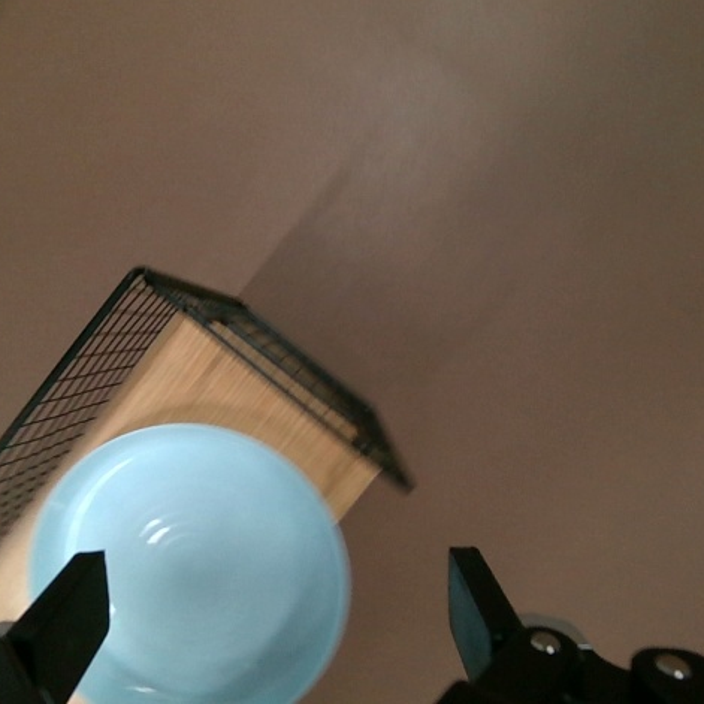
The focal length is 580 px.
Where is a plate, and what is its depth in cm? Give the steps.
Position in the image: (227, 562)
Endpoints: (30, 564), (347, 564)
Size in pixels = 347 - 30 = 317 px
Real size ≈ 18.1 cm
Depth = focal length * real size / size in pixels = 580 * 18.1 / 317 = 33.1 cm
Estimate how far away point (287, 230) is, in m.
0.50
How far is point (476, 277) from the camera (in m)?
0.49
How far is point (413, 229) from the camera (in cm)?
49.2
